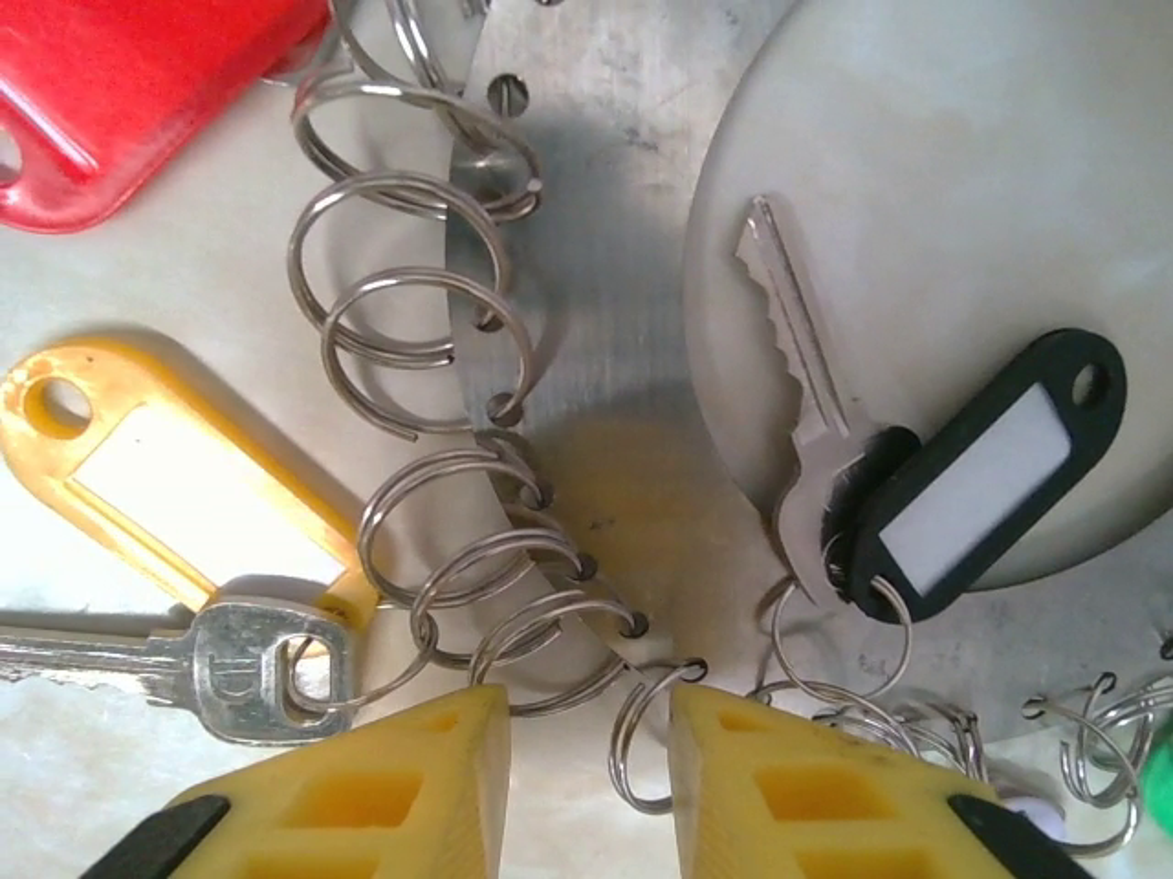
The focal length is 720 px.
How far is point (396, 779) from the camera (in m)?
0.070
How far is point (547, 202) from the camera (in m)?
0.083
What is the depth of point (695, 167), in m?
0.084
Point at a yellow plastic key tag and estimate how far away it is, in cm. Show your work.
Location: (153, 475)
Edges: (13, 368), (364, 623)
Size in pixels = √((364 − 13)² + (623 − 368)²) = 434 px
Actual size ≈ 4.9 cm
Distance from the camera = focal length × actual size ÷ size in pixels = 720 × 4.9 ÷ 434 = 8.1 cm
